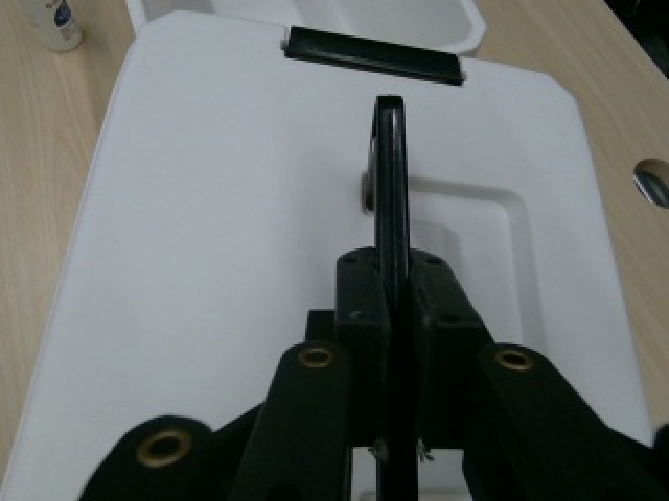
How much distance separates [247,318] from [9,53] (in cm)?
38.9

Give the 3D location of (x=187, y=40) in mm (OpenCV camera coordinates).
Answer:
(-51, -73, 158)

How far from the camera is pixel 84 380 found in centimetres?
9.5

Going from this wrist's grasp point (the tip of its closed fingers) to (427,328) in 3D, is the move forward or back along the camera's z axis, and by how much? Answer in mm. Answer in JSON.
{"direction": "back", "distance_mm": 39}

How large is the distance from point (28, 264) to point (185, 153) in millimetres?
236

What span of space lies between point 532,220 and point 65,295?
5.30 inches

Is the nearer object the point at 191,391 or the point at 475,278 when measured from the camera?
the point at 191,391

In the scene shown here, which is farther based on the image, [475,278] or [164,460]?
[475,278]

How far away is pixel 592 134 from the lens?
1.301ft

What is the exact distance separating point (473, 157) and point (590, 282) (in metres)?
0.057

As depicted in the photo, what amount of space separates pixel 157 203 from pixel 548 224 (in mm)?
120

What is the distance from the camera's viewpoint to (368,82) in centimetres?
16.7

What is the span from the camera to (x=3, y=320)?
0.941ft

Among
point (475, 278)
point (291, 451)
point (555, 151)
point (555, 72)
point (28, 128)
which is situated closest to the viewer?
point (291, 451)

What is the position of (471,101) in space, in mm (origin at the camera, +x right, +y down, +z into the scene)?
(52, -56, 170)

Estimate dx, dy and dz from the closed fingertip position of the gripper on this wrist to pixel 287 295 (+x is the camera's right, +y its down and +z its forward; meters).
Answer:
(-0.022, 0.003, 0.001)

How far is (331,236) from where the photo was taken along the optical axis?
127 millimetres

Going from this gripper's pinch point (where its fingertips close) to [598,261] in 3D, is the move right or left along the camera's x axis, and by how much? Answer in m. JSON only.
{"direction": "right", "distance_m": 0.073}

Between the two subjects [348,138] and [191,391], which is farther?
[348,138]

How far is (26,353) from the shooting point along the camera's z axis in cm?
28.1

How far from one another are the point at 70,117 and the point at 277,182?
29.2 centimetres

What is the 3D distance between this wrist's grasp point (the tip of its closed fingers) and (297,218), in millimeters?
31

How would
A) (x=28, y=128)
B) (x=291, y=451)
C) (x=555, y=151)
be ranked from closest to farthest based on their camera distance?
1. (x=291, y=451)
2. (x=555, y=151)
3. (x=28, y=128)

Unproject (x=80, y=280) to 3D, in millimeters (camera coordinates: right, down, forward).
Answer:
(-57, 7, 103)

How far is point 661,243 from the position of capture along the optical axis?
14.07 inches

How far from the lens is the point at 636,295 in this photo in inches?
13.28

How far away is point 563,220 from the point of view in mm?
149
